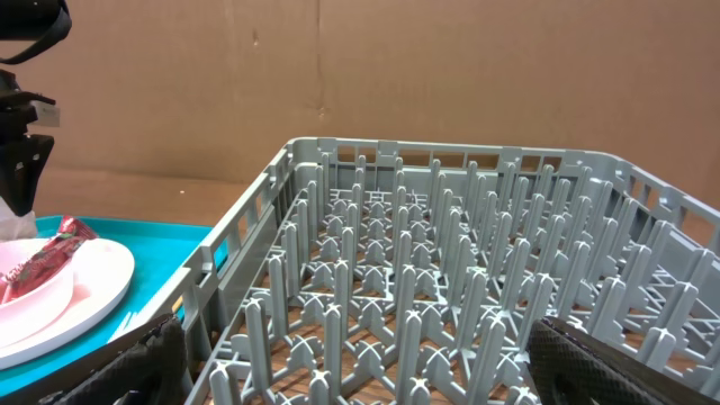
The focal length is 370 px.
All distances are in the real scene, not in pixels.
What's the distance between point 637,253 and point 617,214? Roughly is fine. Approximately 0.13m.
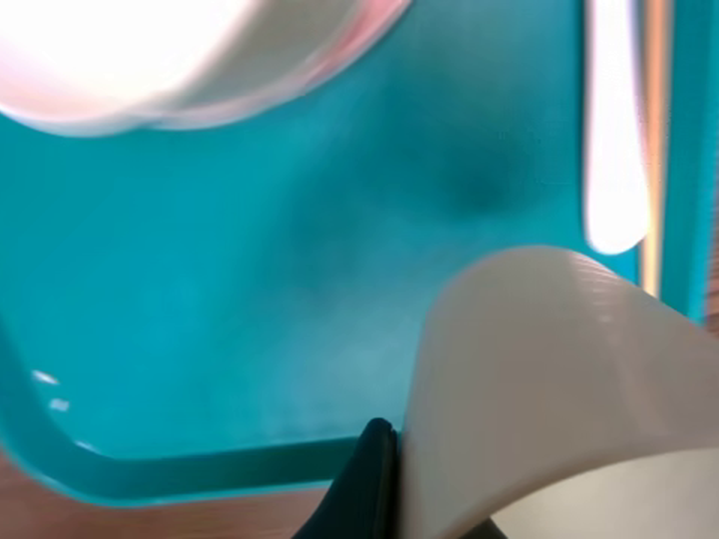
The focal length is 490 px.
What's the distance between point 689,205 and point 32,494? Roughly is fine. Approximately 0.34m.
